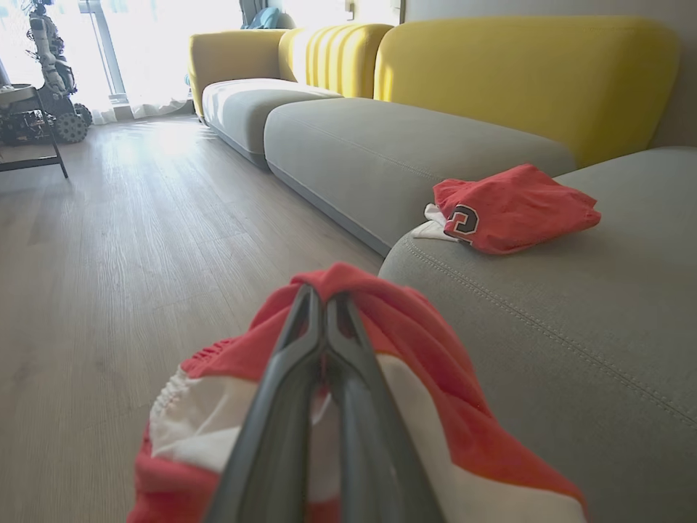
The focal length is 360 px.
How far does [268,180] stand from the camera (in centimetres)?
178.4

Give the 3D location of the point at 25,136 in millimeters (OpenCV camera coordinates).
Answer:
(-2472, -957, 2499)

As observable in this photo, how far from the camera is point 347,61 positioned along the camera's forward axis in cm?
189.4

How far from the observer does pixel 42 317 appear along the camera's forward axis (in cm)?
92.6

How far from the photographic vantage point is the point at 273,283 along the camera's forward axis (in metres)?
1.05

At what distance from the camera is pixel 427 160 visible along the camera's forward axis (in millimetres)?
894

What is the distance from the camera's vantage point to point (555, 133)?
1114 millimetres

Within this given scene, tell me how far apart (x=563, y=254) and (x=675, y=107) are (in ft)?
3.38

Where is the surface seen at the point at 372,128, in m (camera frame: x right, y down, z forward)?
(0.074, -0.427, 1.132)

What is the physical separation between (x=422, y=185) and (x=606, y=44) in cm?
68.7

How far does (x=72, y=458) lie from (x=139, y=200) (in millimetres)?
1271

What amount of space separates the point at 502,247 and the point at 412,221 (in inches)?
16.94

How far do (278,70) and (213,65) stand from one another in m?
0.48

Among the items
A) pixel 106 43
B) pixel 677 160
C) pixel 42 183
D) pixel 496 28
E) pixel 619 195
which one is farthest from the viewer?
pixel 106 43

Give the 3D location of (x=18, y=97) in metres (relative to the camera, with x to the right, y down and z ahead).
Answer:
(-1.556, -0.773, 1.525)

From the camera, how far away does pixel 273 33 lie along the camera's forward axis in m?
2.58

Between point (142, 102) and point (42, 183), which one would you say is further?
point (142, 102)

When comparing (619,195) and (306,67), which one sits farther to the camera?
(306,67)

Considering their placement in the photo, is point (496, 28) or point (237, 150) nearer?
point (496, 28)

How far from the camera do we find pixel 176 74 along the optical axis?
3338 millimetres

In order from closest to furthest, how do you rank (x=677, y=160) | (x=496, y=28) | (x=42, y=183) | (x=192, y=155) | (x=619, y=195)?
(x=619, y=195) < (x=677, y=160) < (x=496, y=28) < (x=42, y=183) < (x=192, y=155)

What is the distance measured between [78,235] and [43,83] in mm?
2052

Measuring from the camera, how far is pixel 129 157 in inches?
86.20
